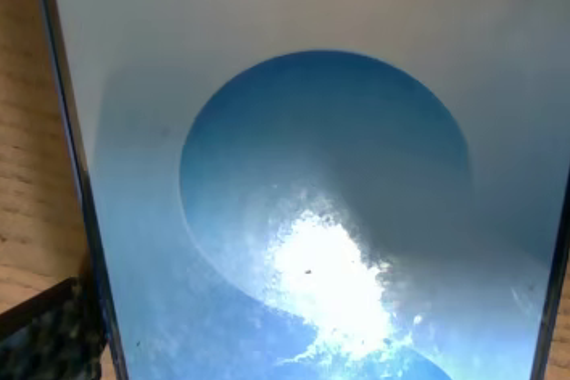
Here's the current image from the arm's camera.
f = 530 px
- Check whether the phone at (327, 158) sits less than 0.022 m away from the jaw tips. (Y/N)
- N
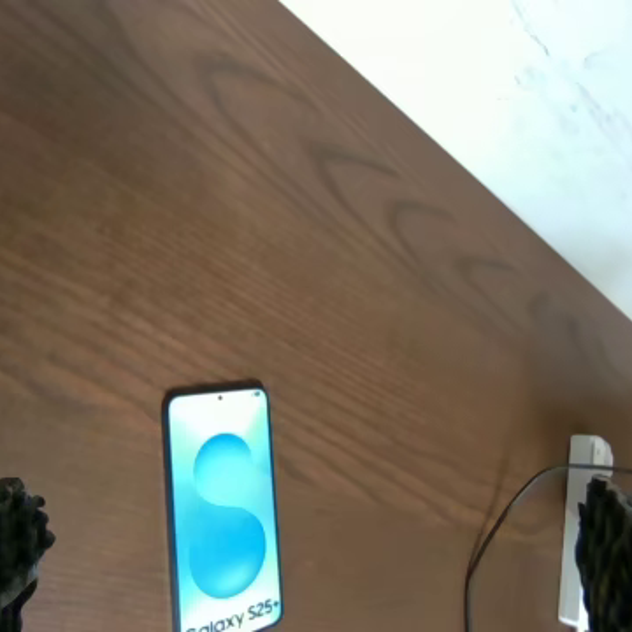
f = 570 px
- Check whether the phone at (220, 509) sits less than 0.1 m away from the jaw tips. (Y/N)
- N
